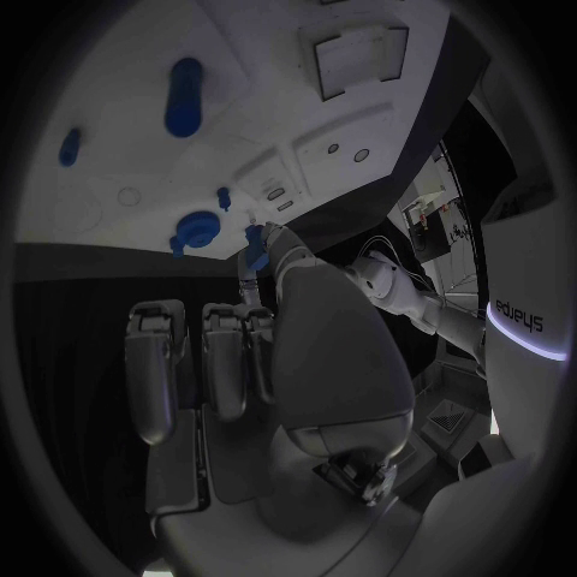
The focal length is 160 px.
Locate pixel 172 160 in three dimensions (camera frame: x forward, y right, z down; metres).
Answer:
(0.090, -0.085, -0.078)

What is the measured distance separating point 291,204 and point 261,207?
0.047 metres

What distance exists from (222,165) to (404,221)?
5.694ft

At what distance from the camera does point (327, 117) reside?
0.382 feet

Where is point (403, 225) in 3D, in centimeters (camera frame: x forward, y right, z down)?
(127.5, 115.6, -49.2)

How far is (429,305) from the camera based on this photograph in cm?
40.6

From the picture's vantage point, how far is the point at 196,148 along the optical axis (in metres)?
0.103

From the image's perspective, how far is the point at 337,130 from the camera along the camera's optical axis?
0.126 meters

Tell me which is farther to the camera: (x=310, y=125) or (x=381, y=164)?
(x=381, y=164)

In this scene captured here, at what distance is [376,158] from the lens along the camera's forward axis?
0.181m

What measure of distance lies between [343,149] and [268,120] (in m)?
0.095

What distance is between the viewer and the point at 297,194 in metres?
0.226

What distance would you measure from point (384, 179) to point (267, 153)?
0.828ft

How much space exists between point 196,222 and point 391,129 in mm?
258

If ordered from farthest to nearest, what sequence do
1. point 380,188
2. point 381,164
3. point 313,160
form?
1. point 380,188
2. point 381,164
3. point 313,160

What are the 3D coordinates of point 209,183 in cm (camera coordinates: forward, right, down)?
(14.7, -7.9, -9.0)

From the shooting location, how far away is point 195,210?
17.5cm

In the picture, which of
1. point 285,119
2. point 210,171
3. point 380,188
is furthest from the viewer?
point 380,188

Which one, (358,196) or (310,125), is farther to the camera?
(358,196)

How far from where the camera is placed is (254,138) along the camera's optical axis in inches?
4.72

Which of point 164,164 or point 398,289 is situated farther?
point 398,289

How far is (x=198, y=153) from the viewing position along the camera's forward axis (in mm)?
109

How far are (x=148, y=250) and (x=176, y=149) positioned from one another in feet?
0.577
